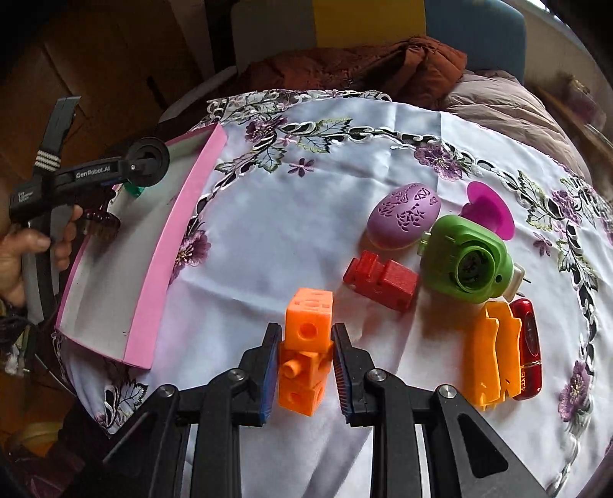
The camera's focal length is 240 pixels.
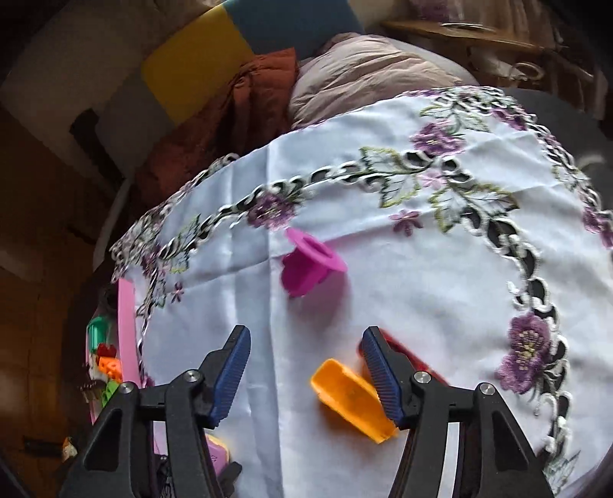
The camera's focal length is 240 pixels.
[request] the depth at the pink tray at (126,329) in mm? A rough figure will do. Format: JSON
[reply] {"value_mm": 255}
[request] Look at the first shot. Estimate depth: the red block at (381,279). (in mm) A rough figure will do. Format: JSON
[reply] {"value_mm": 131}
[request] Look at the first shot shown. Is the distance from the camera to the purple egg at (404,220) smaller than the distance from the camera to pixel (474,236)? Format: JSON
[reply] {"value": false}
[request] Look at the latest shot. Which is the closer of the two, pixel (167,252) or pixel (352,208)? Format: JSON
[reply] {"value": "pixel (352,208)"}
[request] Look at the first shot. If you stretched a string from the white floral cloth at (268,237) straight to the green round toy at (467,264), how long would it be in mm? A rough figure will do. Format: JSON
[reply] {"value_mm": 148}
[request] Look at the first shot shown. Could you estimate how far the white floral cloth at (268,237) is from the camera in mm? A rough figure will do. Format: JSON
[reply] {"value_mm": 190}
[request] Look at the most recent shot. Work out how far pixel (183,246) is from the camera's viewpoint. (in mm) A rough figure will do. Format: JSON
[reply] {"value_mm": 297}
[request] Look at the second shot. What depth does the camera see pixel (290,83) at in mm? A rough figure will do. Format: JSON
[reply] {"value_mm": 428}
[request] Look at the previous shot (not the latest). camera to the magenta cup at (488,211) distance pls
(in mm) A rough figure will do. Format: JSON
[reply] {"value_mm": 135}
